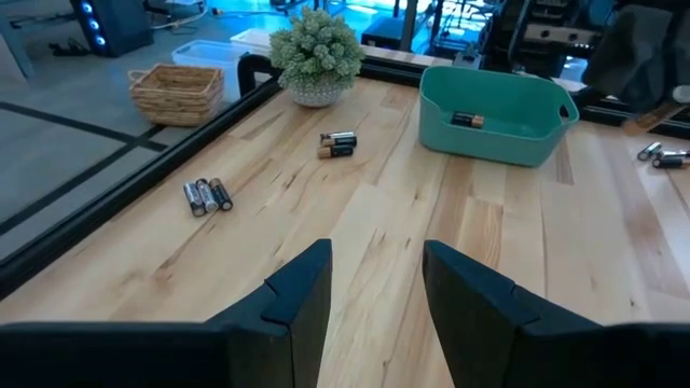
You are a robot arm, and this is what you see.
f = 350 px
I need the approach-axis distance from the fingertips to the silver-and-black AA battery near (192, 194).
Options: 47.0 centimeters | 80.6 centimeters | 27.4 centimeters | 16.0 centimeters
27.4 centimeters
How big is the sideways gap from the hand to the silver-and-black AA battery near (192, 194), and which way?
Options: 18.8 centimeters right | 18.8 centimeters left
18.8 centimeters left
